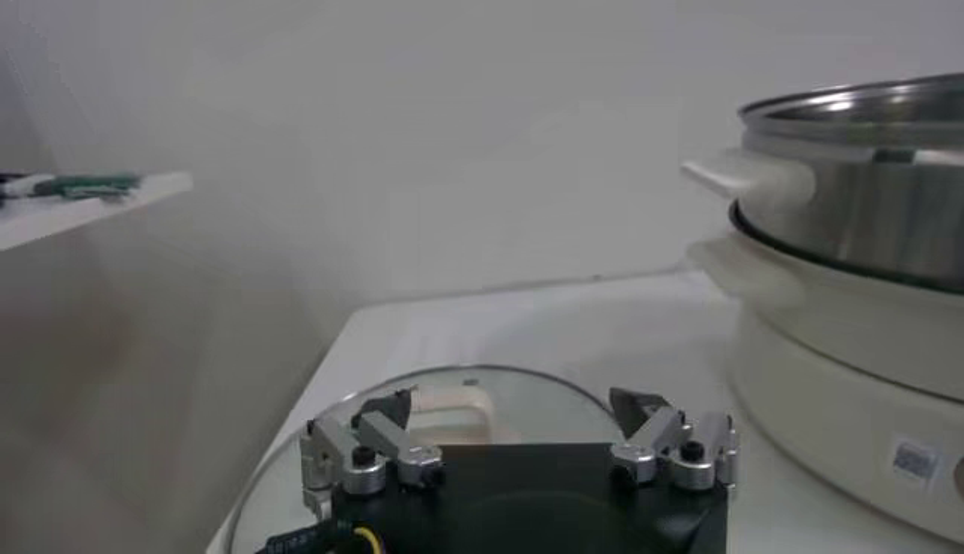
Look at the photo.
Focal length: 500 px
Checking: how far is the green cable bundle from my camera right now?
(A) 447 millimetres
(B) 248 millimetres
A
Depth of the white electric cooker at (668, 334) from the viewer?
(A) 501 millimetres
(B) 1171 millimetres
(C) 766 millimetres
A
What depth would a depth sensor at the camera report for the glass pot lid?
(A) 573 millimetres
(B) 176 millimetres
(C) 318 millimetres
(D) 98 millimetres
C
